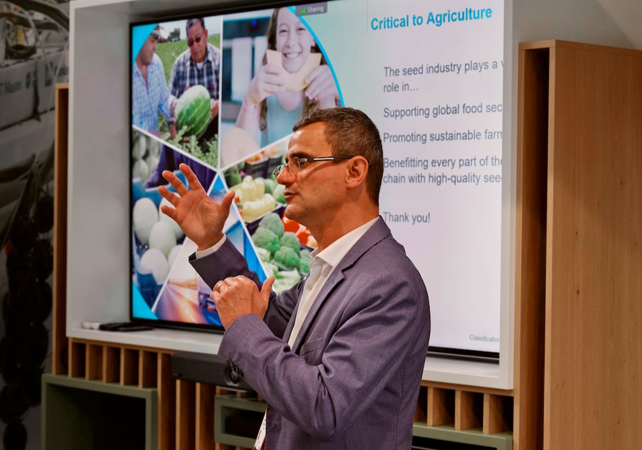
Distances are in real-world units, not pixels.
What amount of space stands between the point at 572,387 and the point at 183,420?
2.21m

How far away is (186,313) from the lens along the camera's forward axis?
728cm

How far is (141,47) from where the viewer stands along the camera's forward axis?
758 centimetres

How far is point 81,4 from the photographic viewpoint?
288 inches

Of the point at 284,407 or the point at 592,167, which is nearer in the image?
the point at 284,407

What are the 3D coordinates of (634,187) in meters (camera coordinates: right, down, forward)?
(1.13, -0.13, 5.59)

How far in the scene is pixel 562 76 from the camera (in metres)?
5.19

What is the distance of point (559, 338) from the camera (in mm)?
5165

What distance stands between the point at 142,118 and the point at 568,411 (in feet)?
10.2

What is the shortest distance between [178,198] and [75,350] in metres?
3.48

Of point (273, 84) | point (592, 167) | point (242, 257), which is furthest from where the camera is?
point (273, 84)

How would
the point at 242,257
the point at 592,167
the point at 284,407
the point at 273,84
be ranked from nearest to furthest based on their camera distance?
the point at 284,407 → the point at 242,257 → the point at 592,167 → the point at 273,84

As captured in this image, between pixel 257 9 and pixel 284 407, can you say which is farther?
pixel 257 9

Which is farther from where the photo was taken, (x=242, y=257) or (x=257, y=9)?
(x=257, y=9)

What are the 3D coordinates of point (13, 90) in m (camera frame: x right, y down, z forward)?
(-1.81, -0.79, 9.14)

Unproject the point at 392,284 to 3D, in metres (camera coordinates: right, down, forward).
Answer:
(0.15, 0.13, 3.36)

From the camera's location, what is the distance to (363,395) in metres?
3.20

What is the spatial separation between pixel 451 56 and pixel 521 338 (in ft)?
3.91

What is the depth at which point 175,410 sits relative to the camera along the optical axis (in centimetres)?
708

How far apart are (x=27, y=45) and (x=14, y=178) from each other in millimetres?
785

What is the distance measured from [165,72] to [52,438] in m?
1.85

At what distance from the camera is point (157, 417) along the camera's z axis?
6984 mm

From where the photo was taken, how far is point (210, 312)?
713cm
